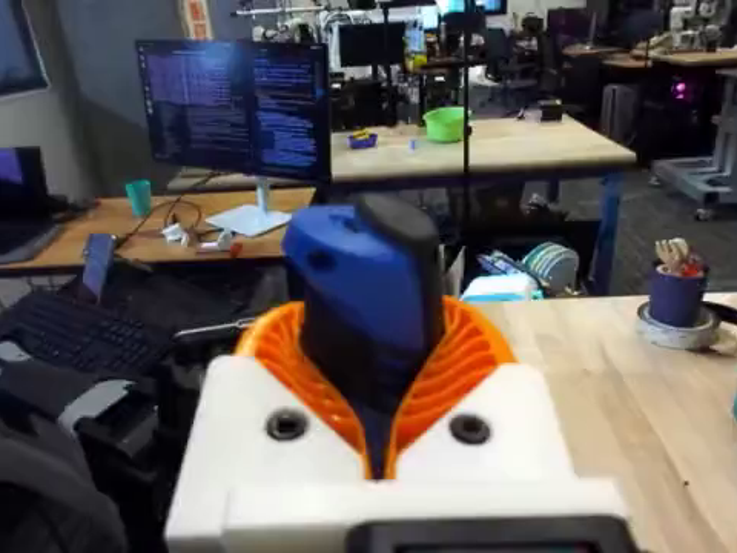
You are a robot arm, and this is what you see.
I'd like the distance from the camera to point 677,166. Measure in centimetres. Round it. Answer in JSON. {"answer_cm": 389}
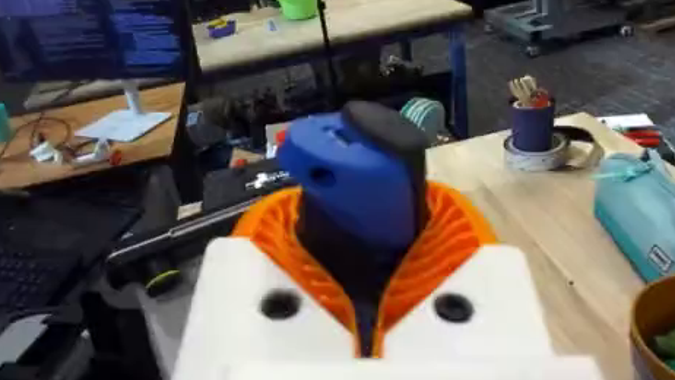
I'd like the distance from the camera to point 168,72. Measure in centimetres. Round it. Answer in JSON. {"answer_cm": 147}
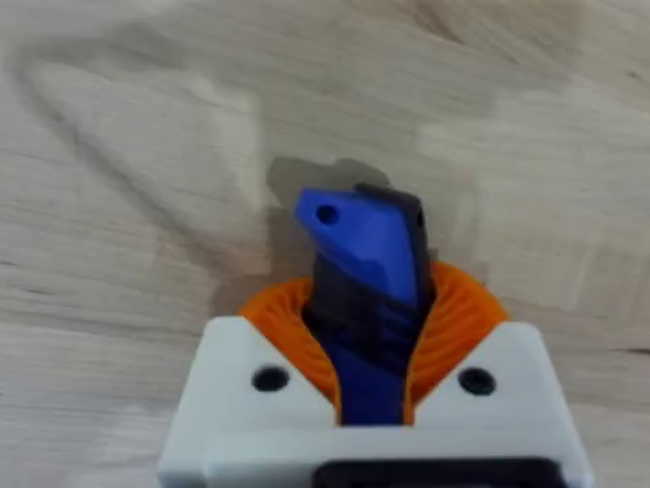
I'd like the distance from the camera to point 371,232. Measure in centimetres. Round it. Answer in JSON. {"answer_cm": 16}
